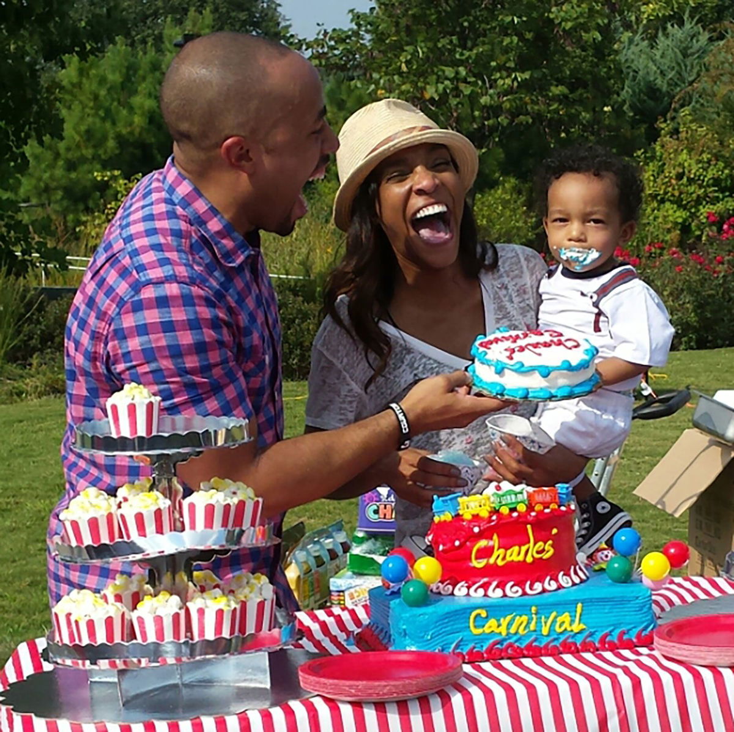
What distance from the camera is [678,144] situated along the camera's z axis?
67.7 ft

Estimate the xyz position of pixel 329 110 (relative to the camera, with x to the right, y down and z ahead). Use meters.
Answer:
(-0.58, -4.02, 20.17)

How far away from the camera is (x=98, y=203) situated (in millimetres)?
21484

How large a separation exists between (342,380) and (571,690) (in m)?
1.25

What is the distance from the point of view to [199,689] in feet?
8.41

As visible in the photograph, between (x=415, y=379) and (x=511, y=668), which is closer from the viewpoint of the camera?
(x=511, y=668)

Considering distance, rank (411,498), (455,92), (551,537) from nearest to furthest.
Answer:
(551,537), (411,498), (455,92)

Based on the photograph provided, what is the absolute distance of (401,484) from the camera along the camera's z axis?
3340mm

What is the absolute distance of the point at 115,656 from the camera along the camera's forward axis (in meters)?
2.34

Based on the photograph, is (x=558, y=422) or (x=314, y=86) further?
(x=558, y=422)

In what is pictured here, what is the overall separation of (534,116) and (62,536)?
18.0 m

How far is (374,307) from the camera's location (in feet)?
11.9

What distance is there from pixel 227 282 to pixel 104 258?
0.84ft

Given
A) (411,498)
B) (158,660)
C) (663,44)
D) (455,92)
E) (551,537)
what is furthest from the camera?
(663,44)

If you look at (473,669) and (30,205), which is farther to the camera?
(30,205)

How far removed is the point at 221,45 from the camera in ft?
8.85

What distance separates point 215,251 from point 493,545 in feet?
2.88

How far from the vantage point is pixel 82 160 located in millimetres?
22000

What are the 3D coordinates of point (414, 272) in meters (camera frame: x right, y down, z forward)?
(0.14, -0.27, 3.67)

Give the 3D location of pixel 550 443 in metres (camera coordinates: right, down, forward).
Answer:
(0.50, 0.21, 3.48)

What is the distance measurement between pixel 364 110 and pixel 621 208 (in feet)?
2.67

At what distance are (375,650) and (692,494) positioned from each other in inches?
87.5

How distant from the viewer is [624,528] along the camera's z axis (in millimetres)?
3523
